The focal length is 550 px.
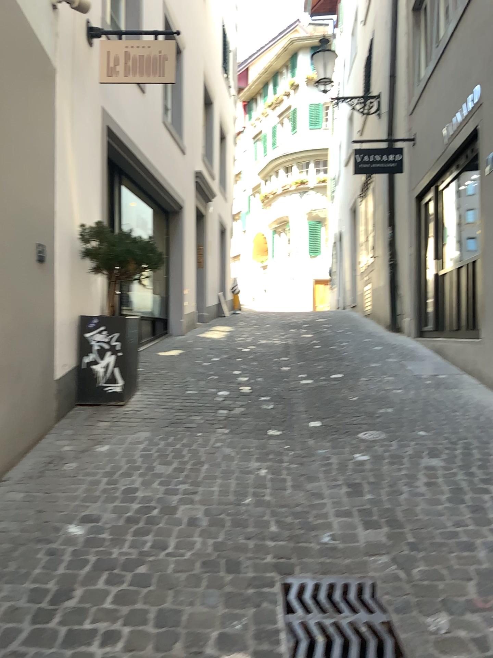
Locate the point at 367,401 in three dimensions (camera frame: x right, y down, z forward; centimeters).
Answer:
(104, 64, 478)

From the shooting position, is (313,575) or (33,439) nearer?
(313,575)

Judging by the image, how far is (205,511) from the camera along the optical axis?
8.85 feet

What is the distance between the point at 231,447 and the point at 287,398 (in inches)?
55.4

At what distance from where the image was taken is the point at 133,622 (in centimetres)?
188

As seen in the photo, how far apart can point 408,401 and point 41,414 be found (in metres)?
2.95

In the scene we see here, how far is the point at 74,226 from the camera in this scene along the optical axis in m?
4.65

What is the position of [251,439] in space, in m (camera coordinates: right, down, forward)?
(0.03, 0.78, 3.81)

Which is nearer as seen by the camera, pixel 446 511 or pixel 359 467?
pixel 446 511

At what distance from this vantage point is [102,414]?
4414 millimetres

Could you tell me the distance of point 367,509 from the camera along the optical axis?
8.98 feet

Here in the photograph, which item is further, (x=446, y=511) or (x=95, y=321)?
(x=95, y=321)

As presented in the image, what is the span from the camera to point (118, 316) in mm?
4723

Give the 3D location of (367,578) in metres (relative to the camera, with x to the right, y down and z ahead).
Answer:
(0.47, 0.99, 2.16)

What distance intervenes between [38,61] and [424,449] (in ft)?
11.8

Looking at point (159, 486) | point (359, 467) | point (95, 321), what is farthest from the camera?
point (95, 321)

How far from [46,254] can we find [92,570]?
2.42m

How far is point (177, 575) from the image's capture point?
7.05 ft

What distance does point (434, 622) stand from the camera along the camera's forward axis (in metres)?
1.89

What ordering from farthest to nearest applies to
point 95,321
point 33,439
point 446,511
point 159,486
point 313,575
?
point 95,321, point 33,439, point 159,486, point 446,511, point 313,575

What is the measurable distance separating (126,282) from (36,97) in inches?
68.8

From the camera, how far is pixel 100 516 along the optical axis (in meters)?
2.63

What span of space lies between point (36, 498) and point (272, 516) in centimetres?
122
